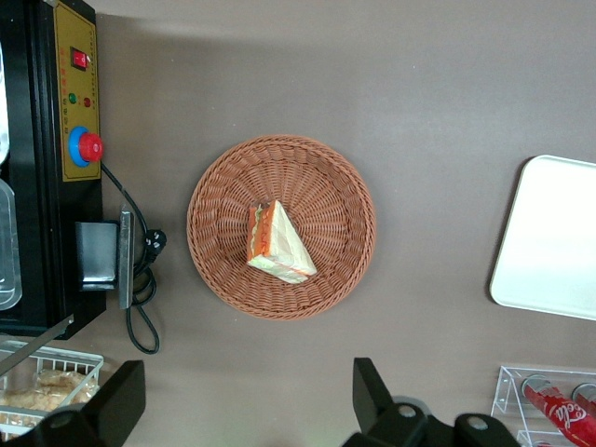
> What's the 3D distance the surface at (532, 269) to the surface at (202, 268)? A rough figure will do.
about 22 inches
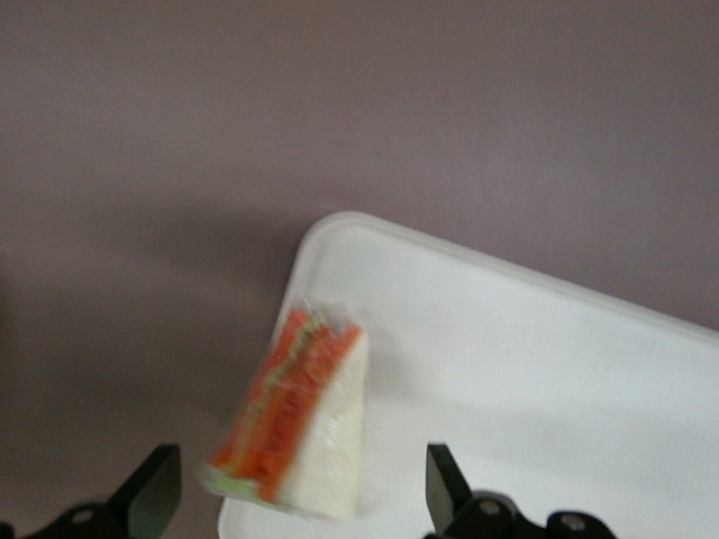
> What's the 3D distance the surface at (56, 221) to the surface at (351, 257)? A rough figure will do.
about 8 inches
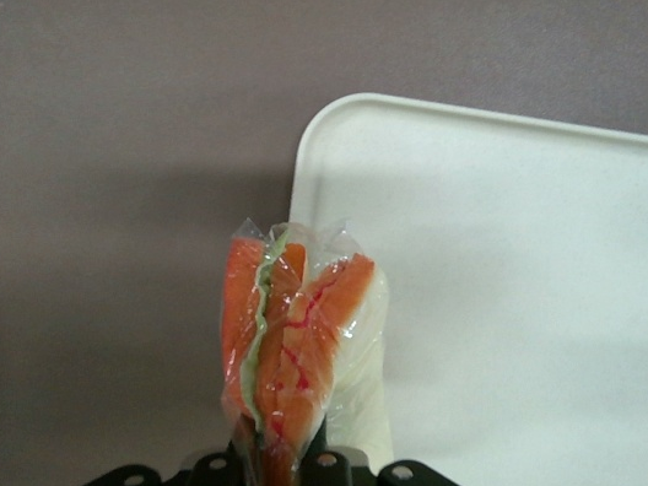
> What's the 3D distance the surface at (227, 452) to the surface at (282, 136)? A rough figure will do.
about 7 inches
